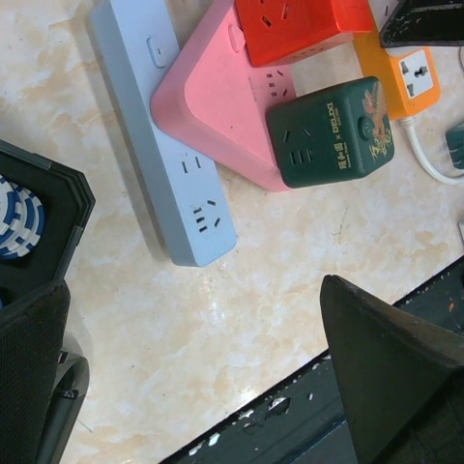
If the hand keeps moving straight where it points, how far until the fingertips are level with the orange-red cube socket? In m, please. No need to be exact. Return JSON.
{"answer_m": 0.16}

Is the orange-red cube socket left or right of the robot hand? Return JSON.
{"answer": "right"}

